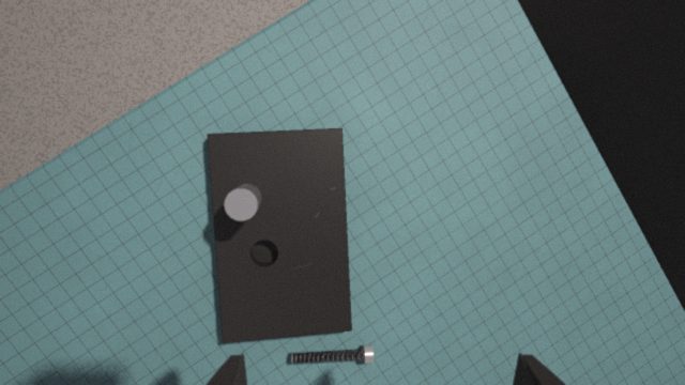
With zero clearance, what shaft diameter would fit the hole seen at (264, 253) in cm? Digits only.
1.3

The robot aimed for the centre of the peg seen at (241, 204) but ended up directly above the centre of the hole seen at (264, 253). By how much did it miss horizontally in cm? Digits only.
2.8

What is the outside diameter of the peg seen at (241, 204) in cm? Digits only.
1.3

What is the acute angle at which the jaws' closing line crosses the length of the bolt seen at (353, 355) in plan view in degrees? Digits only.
0

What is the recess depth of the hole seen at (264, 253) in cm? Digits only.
0.8

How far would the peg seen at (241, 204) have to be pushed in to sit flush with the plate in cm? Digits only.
2.9

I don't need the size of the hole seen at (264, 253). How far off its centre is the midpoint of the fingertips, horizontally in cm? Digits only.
3.8

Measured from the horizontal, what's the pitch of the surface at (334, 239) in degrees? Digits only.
0

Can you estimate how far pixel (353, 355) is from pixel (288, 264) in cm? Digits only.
5.8

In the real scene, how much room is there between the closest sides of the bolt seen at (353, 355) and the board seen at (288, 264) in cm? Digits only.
1.0

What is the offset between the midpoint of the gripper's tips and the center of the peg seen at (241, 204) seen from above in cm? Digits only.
5.8

